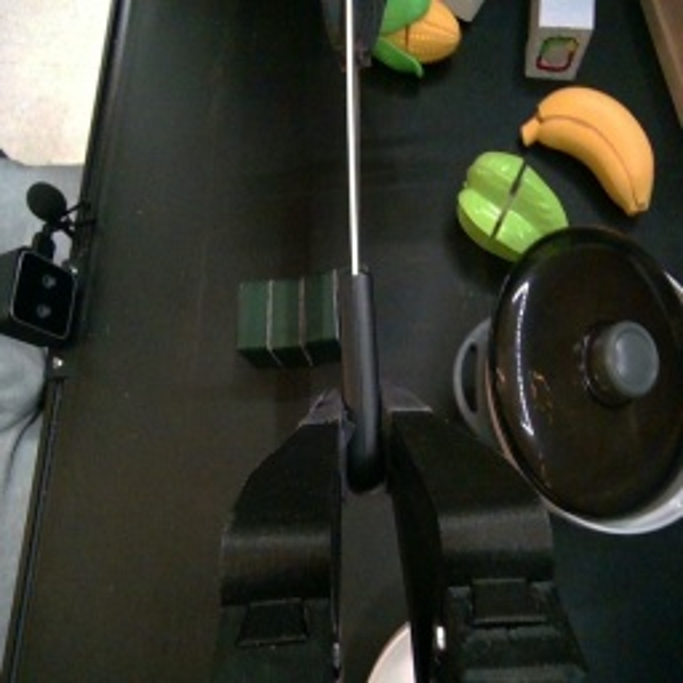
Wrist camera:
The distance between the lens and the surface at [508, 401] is 182 millimetres.
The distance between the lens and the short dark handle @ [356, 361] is 120 millimetres.
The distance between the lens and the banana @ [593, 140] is 247 millimetres.
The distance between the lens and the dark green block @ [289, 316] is 232 millimetres.
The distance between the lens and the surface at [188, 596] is 241 millimetres.
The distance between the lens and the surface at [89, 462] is 266 millimetres.
